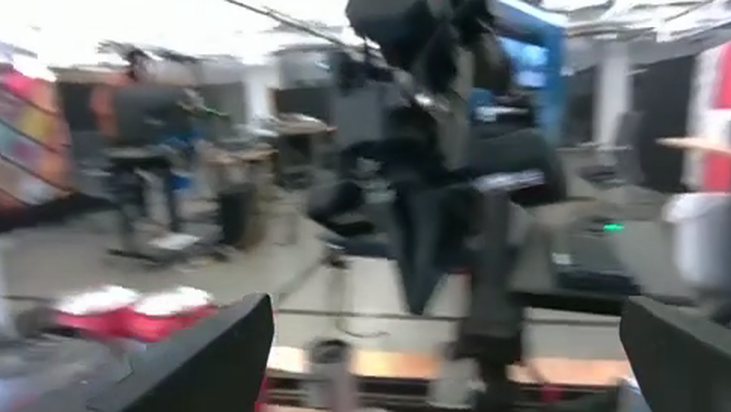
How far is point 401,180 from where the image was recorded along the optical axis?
1.078 ft

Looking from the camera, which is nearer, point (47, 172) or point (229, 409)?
point (229, 409)

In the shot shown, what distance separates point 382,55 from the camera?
0.329 metres

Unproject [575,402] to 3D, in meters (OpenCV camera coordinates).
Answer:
(0.279, 0.261, 0.615)

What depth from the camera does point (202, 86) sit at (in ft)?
17.668

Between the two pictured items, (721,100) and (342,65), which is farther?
(721,100)

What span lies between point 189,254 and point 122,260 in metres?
0.573

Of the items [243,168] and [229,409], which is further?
[243,168]

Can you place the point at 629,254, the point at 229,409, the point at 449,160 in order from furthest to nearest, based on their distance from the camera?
the point at 629,254, the point at 449,160, the point at 229,409

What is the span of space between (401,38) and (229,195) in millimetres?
4280

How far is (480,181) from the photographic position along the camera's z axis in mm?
310

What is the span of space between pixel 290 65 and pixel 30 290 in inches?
129.19

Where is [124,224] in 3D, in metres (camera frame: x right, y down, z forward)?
(-2.045, 0.161, 4.315)

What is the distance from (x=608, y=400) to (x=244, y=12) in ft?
18.061

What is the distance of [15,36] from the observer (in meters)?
4.833

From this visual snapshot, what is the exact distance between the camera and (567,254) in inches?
39.42

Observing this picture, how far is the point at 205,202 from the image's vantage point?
202.58 inches

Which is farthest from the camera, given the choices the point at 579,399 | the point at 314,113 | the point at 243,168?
the point at 314,113

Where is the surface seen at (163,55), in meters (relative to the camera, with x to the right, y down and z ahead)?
(-2.069, -1.547, 5.275)

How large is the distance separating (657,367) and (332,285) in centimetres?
351.0

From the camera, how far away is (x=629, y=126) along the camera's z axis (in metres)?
4.439

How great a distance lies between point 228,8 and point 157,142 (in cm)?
196.3

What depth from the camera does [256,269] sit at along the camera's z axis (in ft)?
12.966
